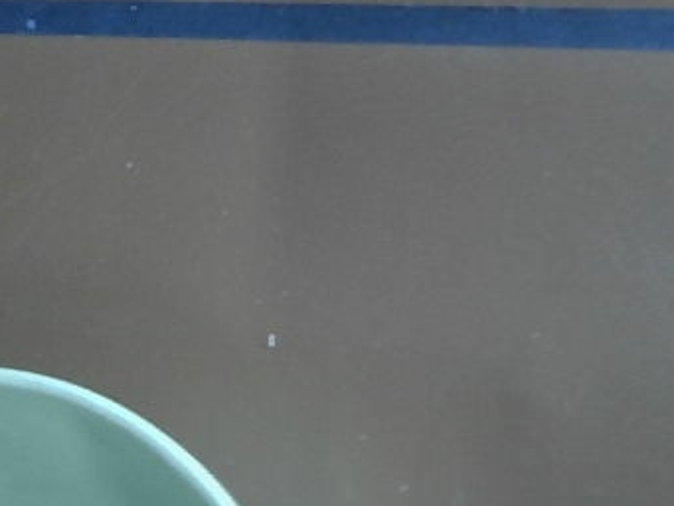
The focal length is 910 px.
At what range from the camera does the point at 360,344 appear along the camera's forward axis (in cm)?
21.8

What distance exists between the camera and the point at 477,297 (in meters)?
0.217

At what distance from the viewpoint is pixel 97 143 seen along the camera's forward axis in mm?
233

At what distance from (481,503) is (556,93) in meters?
0.098

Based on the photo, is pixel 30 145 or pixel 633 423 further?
pixel 30 145

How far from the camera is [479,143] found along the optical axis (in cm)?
22.2

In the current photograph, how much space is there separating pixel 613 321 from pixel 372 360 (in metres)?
0.056

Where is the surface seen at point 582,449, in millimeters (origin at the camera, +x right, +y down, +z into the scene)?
(56, 45, 209)

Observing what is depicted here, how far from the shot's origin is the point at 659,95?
219 mm

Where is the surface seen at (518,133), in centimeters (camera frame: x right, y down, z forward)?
(4.3, -2.9, 22.1)

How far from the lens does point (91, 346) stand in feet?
0.738

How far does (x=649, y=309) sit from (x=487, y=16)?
0.080 meters

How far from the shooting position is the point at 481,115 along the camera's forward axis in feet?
0.732

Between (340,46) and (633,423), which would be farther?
(340,46)

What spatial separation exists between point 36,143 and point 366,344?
0.328 ft

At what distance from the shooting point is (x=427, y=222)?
0.724 ft
